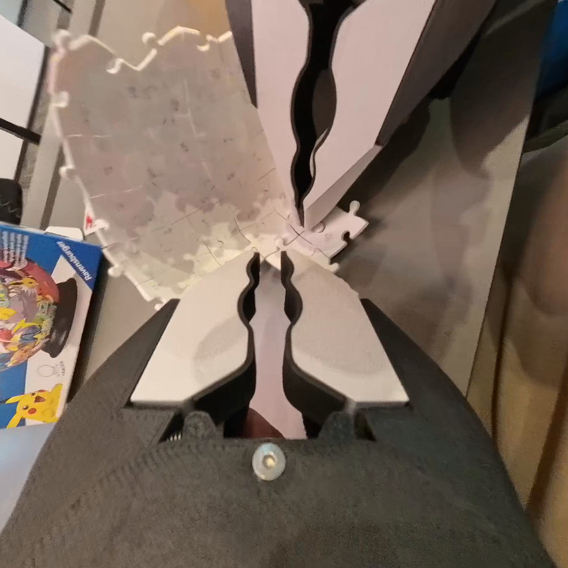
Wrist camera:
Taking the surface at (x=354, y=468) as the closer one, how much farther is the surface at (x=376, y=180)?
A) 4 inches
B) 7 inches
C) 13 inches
A
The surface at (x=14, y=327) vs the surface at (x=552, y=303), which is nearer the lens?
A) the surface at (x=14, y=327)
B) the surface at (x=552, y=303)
B
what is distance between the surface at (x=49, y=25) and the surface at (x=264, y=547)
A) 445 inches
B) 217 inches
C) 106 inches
B
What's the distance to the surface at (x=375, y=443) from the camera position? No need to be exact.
2 inches
